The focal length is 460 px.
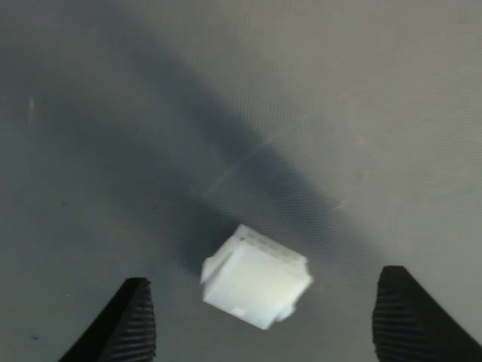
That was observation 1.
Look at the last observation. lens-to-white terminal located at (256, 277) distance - 13.4 cm.
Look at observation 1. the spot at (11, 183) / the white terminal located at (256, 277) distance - 7.4 cm.
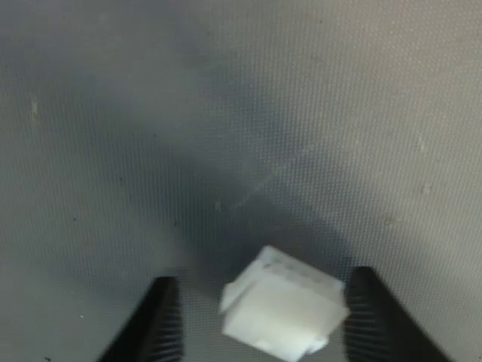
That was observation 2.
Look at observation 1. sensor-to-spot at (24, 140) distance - 12.4 cm.
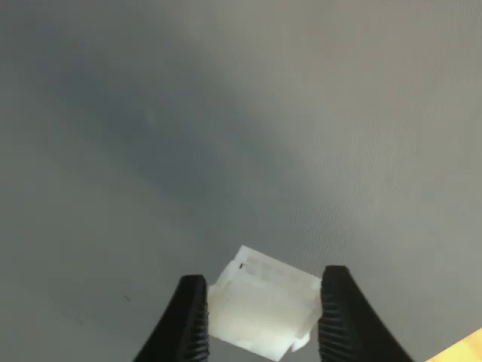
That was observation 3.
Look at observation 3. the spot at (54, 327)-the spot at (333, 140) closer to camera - The spot at (333, 140).
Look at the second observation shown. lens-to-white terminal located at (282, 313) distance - 11.6 cm.
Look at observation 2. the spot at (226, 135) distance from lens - 10.5 cm.
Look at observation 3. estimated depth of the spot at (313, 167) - 16.6 cm.
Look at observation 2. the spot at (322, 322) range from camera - 11.7 cm.
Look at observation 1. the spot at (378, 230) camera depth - 14.3 cm.
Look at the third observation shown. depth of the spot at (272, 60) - 14.8 cm.
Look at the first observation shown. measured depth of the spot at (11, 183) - 12.8 cm.
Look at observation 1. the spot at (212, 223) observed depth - 13.8 cm.
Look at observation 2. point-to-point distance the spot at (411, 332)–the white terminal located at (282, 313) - 3.2 cm.
